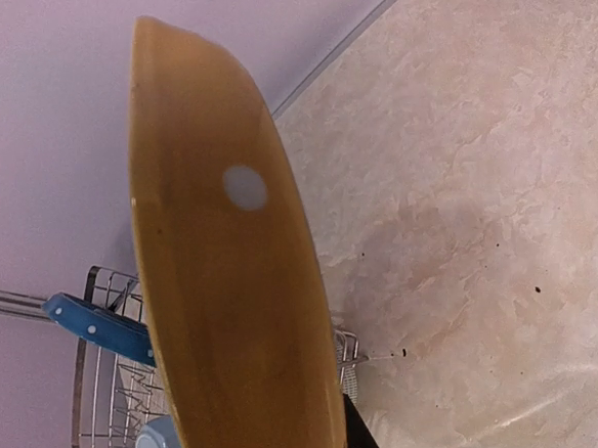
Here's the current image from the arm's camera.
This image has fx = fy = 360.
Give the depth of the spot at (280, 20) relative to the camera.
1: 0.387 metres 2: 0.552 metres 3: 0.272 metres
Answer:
1
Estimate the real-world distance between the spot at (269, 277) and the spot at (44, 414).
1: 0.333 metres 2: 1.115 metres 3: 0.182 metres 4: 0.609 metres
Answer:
4
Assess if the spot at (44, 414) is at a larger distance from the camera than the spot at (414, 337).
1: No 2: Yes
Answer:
2
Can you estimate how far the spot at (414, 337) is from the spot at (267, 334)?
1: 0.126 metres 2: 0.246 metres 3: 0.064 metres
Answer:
2
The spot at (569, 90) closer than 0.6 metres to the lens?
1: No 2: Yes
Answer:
2
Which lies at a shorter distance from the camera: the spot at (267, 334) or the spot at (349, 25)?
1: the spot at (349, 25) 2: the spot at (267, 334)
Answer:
2
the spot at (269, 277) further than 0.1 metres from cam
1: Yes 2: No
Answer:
2
